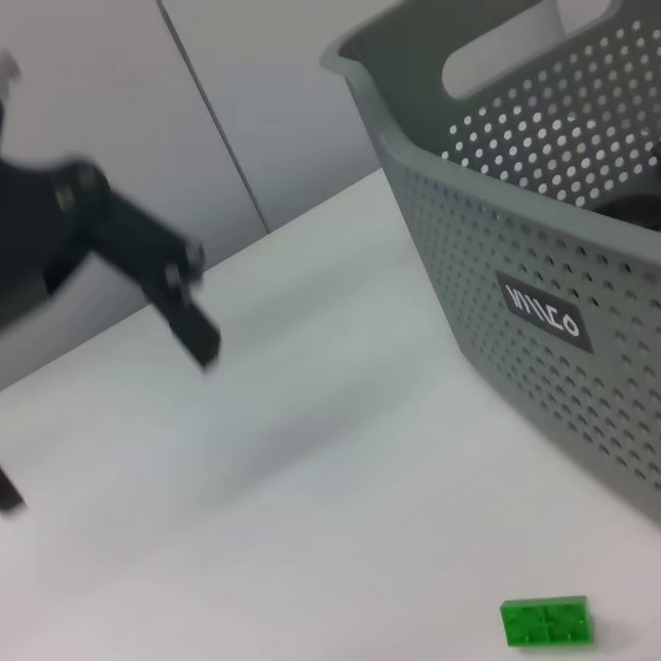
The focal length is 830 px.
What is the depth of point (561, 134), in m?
0.511
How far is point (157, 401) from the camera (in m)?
0.612
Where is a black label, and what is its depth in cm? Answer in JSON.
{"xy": [551, 313], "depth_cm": 32.5}
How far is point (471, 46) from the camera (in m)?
0.817
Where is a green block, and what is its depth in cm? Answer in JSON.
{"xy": [536, 623], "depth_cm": 32.7}
